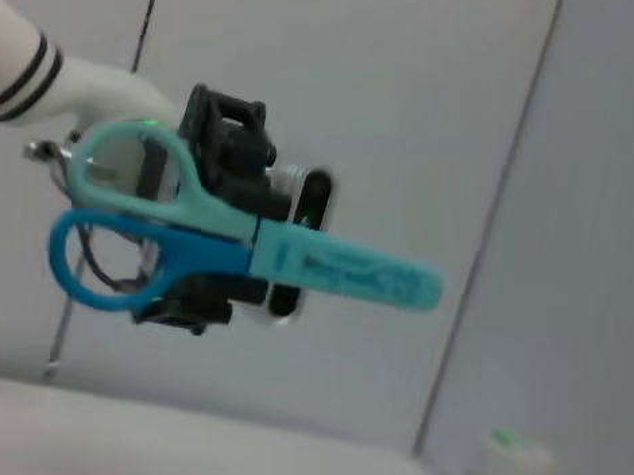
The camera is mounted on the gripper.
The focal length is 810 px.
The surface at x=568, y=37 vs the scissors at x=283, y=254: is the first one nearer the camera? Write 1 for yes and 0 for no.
0

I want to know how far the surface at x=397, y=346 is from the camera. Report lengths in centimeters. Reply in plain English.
The surface at x=397, y=346 sits 89.2 cm from the camera.

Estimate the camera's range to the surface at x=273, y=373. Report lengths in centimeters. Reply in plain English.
Seen from the camera, the surface at x=273, y=373 lies at a depth of 86.8 cm.

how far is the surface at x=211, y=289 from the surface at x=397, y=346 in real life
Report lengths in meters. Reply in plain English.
Going straight from the surface at x=397, y=346 to the surface at x=211, y=289 covers 0.606 m.

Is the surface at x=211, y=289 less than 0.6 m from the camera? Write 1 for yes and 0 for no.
1

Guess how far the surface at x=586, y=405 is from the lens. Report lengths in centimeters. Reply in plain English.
The range from the camera to the surface at x=586, y=405 is 69.1 cm.

